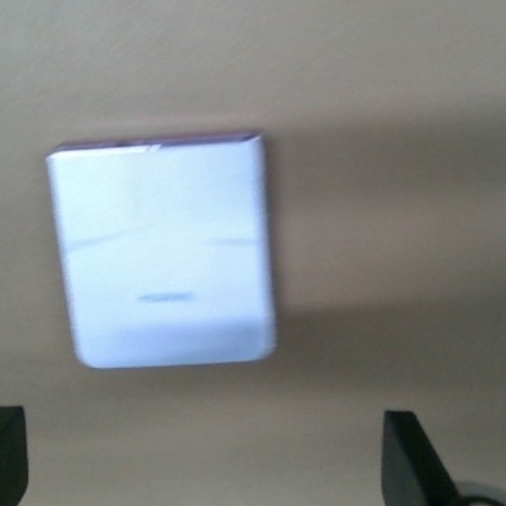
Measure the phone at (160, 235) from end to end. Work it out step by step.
True span ~ 8.3 cm
Edges: (154, 139), (169, 365)
Span in the image = sqrt((169 - 154)**2 + (365 - 139)**2) = 226 px
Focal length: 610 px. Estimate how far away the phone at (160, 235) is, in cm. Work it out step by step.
Depth = focal length * true span / span in the image = 610 * 8.3 / 226 = 22.4 cm
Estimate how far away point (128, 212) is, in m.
0.214
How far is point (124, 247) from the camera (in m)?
0.217
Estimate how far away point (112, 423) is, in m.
0.252
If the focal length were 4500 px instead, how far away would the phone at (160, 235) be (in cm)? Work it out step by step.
Depth = focal length * true span / span in the image = 4500 * 8.3 / 226 = 165.3 cm
